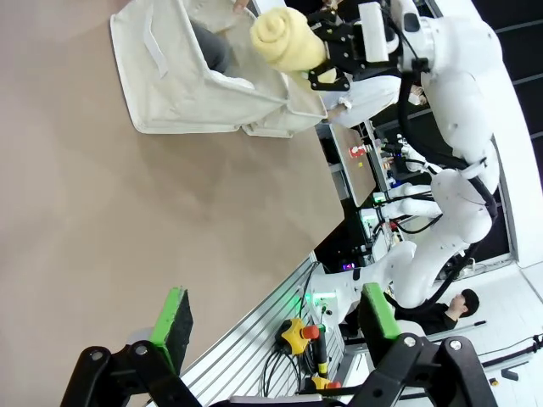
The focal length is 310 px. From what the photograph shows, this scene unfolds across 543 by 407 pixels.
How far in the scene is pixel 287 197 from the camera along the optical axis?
0.75m

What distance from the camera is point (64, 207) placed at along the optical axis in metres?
0.27

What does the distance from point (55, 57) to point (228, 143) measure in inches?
14.26

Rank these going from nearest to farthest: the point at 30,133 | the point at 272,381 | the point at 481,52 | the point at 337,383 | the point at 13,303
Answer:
the point at 13,303 → the point at 30,133 → the point at 481,52 → the point at 272,381 → the point at 337,383

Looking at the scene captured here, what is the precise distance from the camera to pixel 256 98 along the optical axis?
0.46m

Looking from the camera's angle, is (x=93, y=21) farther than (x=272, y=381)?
No

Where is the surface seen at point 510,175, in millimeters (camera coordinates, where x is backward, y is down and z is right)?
(-2941, -408, 2933)

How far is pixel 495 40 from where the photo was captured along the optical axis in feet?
1.05

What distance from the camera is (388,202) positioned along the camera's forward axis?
211.7 centimetres

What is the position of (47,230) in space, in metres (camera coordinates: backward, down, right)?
(-0.247, 0.021, -0.219)

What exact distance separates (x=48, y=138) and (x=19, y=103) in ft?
0.18

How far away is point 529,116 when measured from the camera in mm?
2680

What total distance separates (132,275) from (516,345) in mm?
3305

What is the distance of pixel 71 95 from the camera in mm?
300

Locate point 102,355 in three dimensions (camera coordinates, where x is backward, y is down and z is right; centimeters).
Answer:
(-8.8, 5.2, -5.9)

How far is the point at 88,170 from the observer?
0.31 metres

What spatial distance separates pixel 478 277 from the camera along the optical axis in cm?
346.6

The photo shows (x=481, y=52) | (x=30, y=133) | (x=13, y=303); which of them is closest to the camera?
(x=13, y=303)

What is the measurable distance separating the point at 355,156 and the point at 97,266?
88.88 inches

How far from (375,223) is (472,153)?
5.686 feet

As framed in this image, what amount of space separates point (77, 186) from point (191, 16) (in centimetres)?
37.7

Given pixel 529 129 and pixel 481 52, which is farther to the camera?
pixel 529 129

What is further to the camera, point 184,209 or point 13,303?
point 184,209
